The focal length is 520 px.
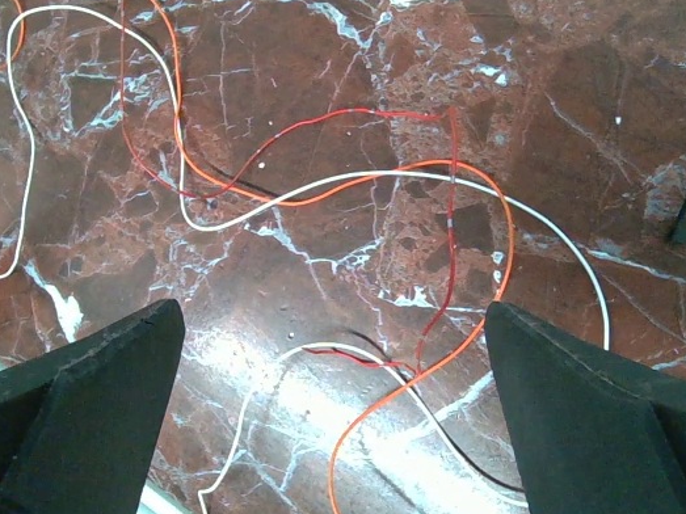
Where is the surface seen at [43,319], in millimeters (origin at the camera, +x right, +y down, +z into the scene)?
(-205, 43, 348)

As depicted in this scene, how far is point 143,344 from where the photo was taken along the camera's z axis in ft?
0.39

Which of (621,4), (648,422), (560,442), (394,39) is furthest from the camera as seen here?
(394,39)

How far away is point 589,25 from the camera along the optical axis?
0.24m

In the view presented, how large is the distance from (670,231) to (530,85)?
0.09 m

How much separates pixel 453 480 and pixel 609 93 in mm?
201

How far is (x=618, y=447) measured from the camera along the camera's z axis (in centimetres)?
7.9

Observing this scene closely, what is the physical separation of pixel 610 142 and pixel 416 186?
0.304ft

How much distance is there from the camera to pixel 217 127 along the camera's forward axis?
1.005 ft

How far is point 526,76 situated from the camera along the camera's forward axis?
0.822 feet

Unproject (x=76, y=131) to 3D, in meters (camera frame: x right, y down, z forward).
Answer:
(-0.180, -0.085, 0.342)

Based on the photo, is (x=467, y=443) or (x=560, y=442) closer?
(x=560, y=442)

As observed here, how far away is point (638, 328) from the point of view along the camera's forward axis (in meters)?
0.23

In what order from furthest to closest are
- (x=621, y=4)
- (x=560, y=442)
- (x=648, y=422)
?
(x=621, y=4), (x=560, y=442), (x=648, y=422)

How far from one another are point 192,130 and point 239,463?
0.20 m

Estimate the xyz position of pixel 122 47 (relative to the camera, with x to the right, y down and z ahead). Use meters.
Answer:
(-0.144, -0.137, 0.330)

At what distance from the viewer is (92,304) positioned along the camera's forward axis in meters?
0.33

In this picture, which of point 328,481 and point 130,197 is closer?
point 328,481

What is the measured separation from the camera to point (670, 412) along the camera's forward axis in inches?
2.67

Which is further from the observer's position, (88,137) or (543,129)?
(88,137)

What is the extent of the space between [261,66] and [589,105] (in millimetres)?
178

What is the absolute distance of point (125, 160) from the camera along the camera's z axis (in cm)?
32.8

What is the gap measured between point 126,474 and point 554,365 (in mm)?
91
